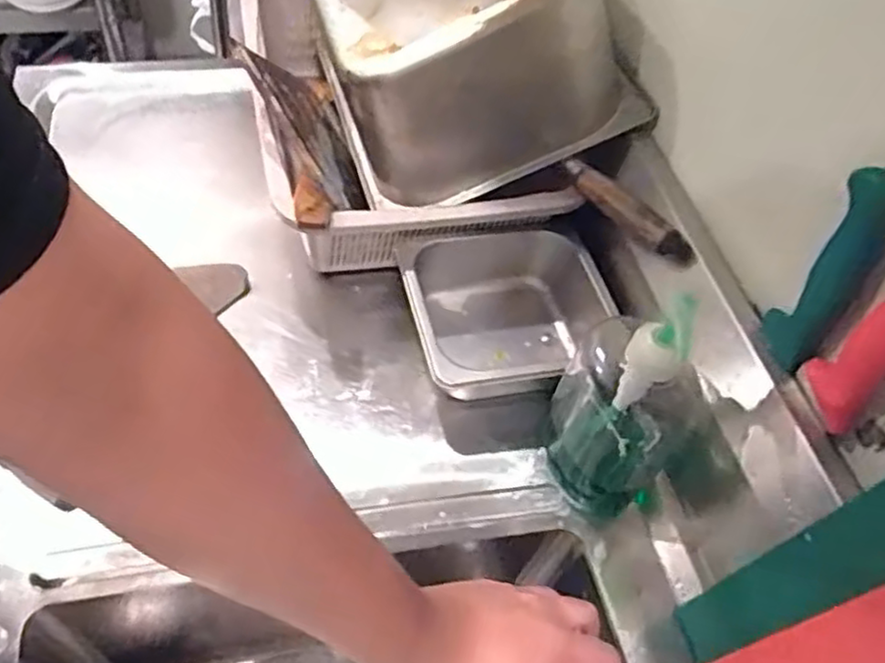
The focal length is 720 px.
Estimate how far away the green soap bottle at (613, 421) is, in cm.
50.5
